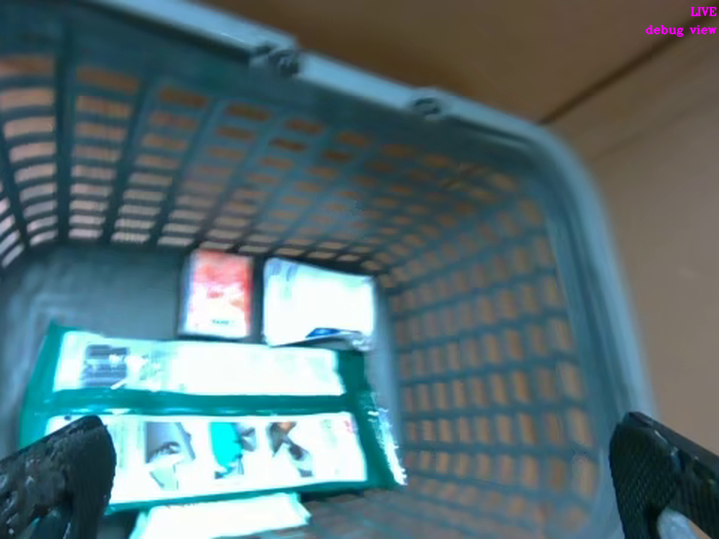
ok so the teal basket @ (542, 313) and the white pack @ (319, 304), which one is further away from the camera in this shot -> The white pack.
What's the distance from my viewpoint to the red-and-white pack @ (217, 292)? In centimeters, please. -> 42.8 centimeters.
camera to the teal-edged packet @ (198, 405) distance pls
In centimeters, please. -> 37.9 centimeters.
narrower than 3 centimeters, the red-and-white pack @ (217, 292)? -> No.
